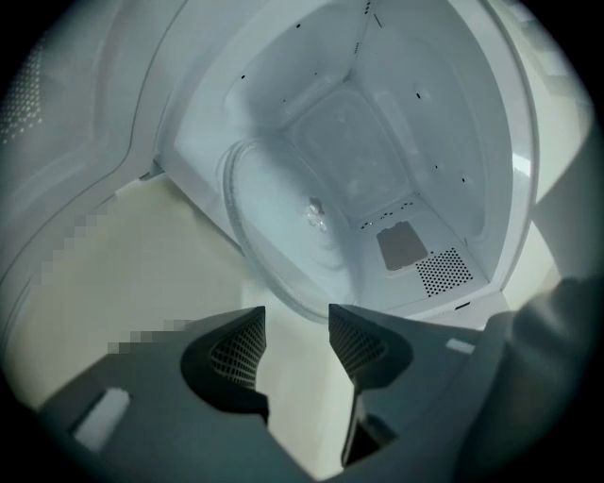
| the spot at (205,144) z distance from camera | 8.4 centimeters |
| relative depth the spot at (300,162) wrt the spot at (237,246) | 11.1 centimeters |
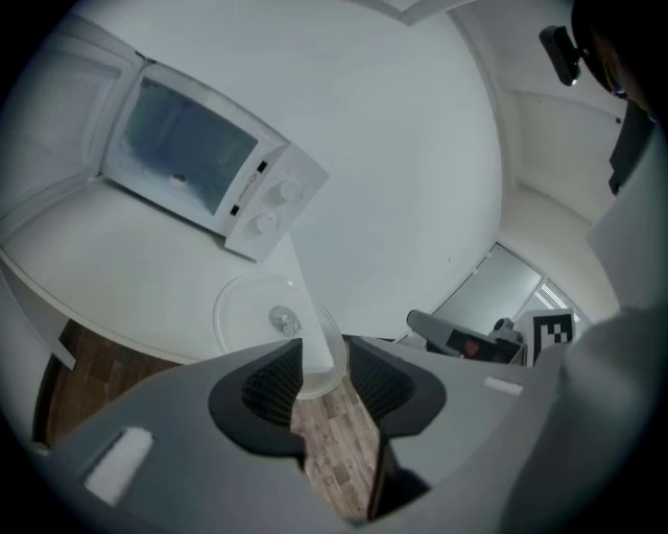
| the spot at (449,171) z distance from camera | 78.6 centimeters |
